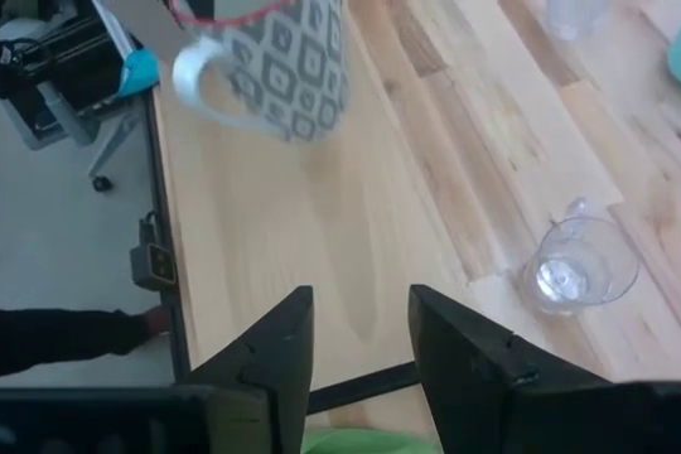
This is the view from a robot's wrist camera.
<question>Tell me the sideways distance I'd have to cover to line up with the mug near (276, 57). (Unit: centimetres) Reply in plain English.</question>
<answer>The left/right gap between the gripper fingers and the mug near (276, 57) measures 3 cm to the left.</answer>
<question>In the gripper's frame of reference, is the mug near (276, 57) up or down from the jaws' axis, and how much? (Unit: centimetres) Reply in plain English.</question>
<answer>The up/down move of the end effector in its own frame that lines it up with the mug near (276, 57) is 6 cm up.</answer>
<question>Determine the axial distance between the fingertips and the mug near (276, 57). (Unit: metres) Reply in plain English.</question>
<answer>To be level with the mug near (276, 57), the gripper must still advance 0.13 m.</answer>
